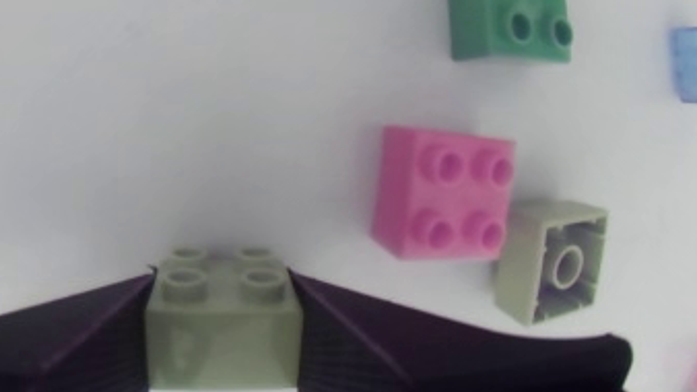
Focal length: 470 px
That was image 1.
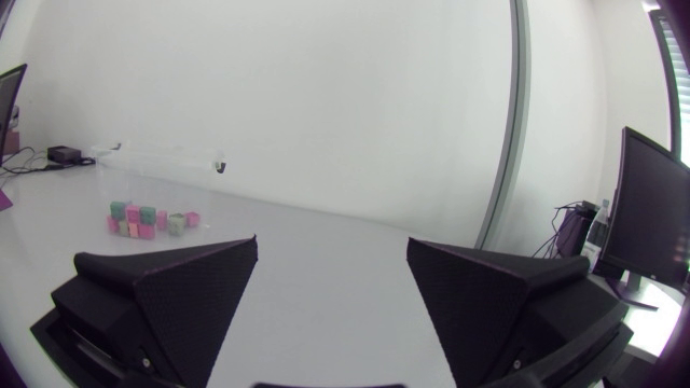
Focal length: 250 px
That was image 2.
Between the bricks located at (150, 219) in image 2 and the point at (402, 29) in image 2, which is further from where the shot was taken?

The point at (402, 29) in image 2.

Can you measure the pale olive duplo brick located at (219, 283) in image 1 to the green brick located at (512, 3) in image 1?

100 mm.

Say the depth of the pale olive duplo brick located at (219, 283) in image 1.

95 mm.

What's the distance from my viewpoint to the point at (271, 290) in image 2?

359 mm.

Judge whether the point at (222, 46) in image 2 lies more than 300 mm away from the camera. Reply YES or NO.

YES.

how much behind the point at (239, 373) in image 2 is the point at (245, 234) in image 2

343 mm.

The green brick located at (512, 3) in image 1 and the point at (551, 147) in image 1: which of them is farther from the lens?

The point at (551, 147) in image 1.

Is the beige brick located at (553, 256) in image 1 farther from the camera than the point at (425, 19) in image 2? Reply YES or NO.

NO.

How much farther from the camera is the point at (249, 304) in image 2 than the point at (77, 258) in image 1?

206 mm.

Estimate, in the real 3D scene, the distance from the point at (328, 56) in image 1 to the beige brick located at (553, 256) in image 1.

87 mm.

